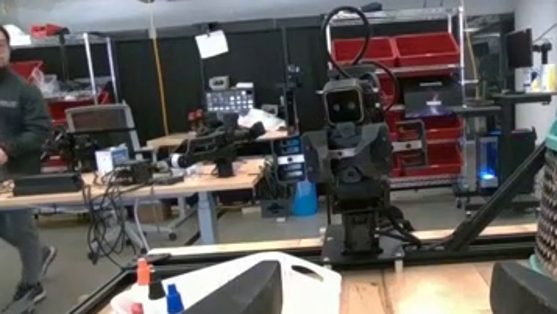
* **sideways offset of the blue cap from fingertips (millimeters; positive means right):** -157
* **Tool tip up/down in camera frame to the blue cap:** down
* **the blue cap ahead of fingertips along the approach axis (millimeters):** 280
